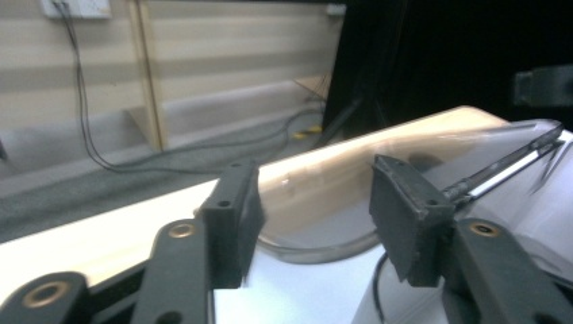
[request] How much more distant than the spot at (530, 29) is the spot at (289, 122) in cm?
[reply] 78.7 cm.
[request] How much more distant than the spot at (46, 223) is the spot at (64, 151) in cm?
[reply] 28.5 cm.
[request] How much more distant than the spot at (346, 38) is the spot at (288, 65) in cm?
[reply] 33.4 cm.
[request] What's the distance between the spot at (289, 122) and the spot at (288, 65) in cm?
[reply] 37.9 cm.
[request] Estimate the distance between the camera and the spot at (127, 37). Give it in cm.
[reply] 102.7 cm.
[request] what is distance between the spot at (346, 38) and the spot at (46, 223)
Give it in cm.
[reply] 129.5 cm.
